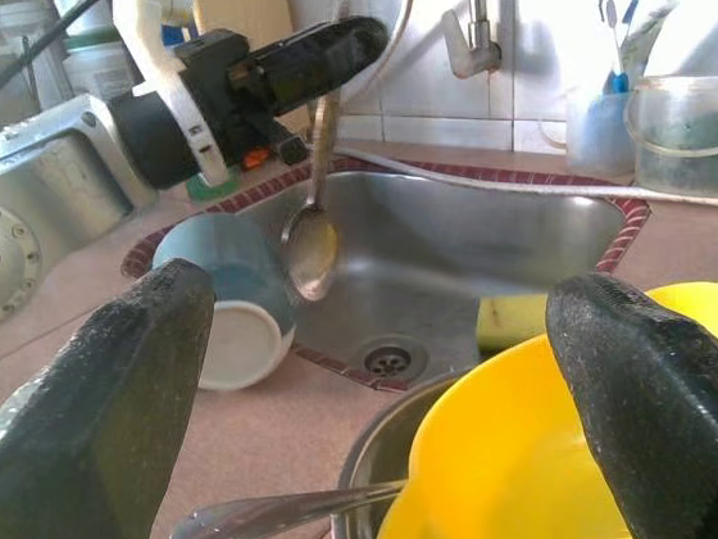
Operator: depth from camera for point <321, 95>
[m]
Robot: 0.261 meters
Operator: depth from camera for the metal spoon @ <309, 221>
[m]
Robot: 0.316 meters
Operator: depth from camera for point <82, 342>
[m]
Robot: 0.068 meters
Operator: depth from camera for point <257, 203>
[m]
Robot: 0.618 meters
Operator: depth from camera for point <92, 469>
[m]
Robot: 0.058 meters
